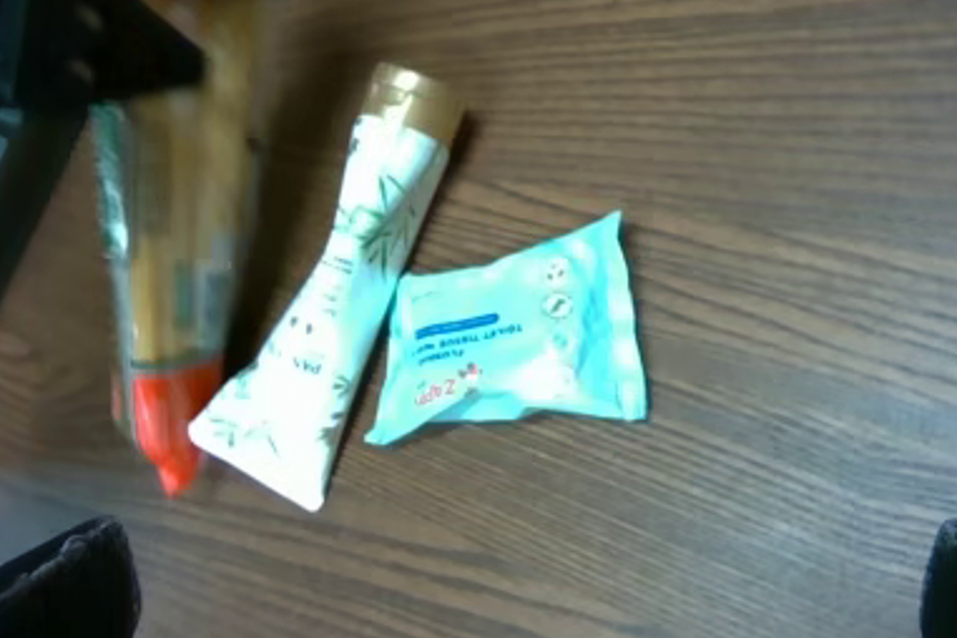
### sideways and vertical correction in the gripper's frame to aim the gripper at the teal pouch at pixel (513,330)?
Shift 6 mm left and 96 mm down.

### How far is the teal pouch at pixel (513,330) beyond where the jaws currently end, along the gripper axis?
229 mm ahead.

